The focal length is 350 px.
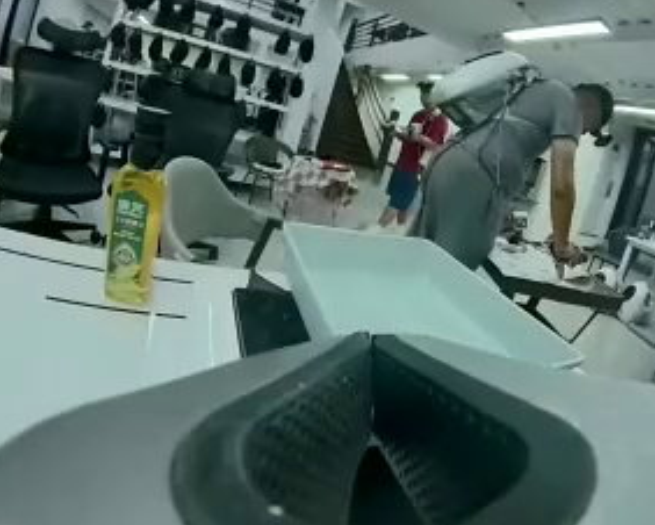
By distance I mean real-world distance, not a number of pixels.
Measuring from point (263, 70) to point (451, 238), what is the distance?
2622 millimetres

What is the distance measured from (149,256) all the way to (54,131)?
1.706 meters

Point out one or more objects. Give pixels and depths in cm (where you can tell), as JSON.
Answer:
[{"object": "pan", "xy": [414, 289]}, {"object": "bottle", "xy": [131, 235], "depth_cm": 32.6}]

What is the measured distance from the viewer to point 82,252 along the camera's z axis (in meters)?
0.383

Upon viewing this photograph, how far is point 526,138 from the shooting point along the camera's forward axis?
1.059 metres

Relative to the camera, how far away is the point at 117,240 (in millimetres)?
326

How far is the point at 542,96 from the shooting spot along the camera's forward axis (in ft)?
3.295

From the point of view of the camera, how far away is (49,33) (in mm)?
1223

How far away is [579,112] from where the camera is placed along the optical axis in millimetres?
991

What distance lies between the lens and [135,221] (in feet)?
1.056

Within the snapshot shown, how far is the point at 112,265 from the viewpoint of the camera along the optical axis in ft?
1.092

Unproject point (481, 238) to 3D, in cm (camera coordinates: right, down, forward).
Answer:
(54.9, -7.1, 118.7)

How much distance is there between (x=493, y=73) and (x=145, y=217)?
123.2cm

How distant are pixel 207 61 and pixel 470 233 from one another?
2.778 metres

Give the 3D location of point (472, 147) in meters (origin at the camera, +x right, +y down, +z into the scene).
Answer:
(0.518, -0.394, 1.129)
